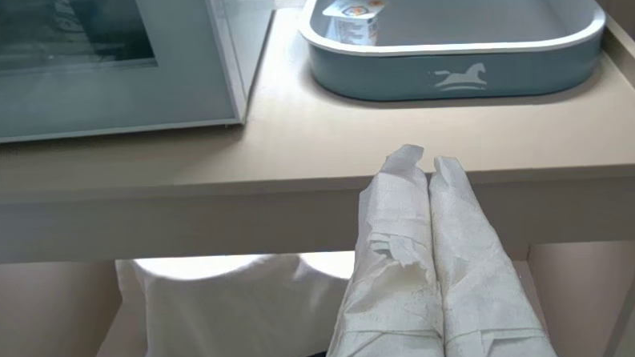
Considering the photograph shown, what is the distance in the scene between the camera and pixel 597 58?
0.560 m

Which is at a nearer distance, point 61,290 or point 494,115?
point 494,115

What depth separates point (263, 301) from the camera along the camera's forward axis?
753mm

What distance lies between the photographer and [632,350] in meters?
1.196

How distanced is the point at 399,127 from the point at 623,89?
0.802ft

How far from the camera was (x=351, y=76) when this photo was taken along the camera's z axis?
1.845 feet

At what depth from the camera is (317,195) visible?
0.480 metres

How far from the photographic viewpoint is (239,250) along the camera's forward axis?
21.22 inches

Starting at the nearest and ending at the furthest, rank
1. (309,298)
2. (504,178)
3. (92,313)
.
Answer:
(504,178), (309,298), (92,313)

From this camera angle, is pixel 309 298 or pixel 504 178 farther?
pixel 309 298

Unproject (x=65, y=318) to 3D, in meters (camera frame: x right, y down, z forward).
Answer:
(-0.409, 0.231, 0.879)

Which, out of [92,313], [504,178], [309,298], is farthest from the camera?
[92,313]

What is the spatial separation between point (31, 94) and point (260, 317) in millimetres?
411

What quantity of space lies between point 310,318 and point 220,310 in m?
0.132

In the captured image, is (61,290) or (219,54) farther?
(61,290)

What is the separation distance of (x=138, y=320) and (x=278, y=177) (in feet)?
2.167

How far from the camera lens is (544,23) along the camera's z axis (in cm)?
68.0

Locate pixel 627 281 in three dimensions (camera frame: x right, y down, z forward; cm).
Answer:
(34.5, 11.4, 53.4)

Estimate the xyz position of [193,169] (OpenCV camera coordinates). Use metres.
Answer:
(-0.114, -0.007, 0.502)

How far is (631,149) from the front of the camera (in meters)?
0.440

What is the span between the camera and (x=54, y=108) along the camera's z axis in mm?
533

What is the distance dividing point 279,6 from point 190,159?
1.244ft
